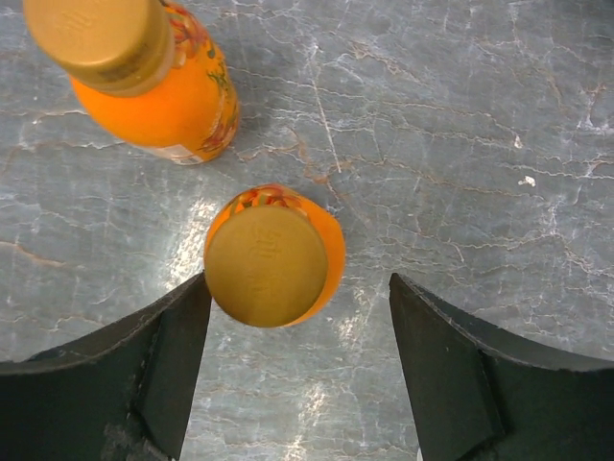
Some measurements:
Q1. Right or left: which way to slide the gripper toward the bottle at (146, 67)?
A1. left

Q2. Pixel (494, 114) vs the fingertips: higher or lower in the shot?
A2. higher

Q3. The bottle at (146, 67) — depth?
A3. about 12.8cm

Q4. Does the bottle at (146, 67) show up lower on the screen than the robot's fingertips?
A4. no

